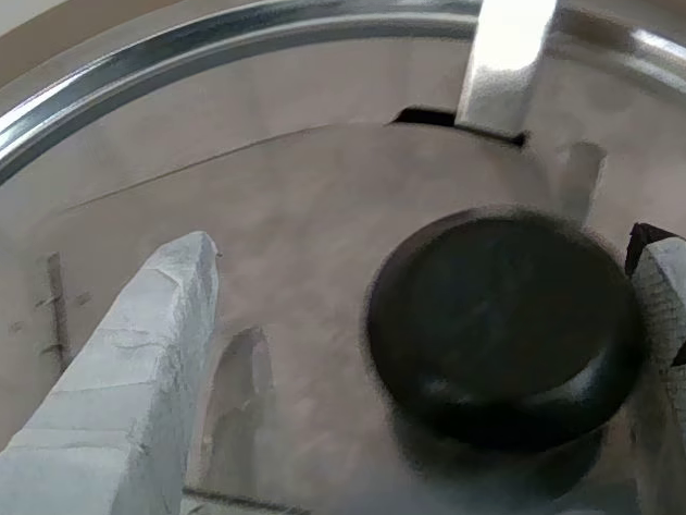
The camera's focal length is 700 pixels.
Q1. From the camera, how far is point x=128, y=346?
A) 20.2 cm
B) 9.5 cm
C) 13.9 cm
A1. B

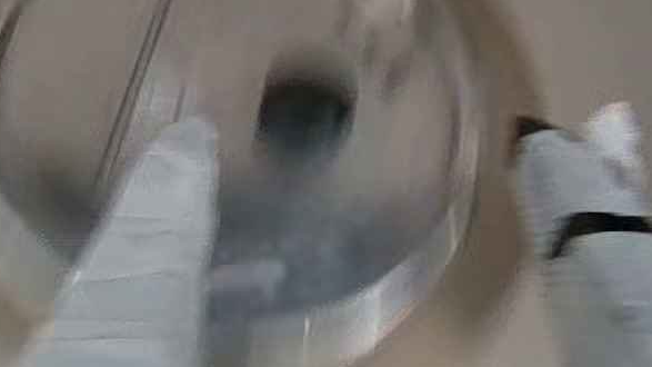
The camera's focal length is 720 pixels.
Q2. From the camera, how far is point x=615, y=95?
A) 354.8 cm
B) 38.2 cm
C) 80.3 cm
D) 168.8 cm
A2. B

